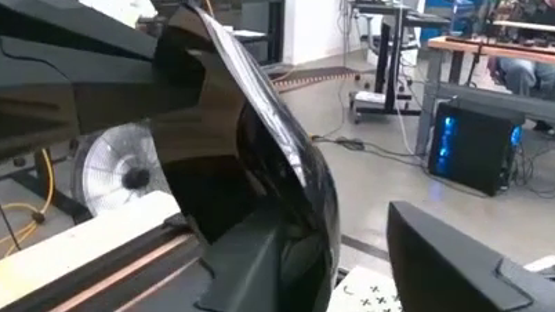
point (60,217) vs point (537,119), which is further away point (537,119)
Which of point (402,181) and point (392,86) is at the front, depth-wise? point (402,181)
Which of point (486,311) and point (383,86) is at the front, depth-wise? point (486,311)
